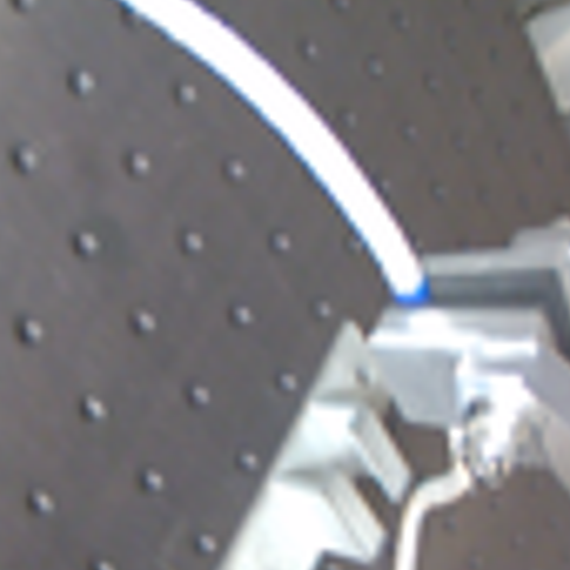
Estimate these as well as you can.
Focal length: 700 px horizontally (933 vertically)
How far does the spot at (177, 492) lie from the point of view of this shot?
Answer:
0.200 m
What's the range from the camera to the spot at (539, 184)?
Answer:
0.337 m
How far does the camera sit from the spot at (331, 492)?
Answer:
0.204 m
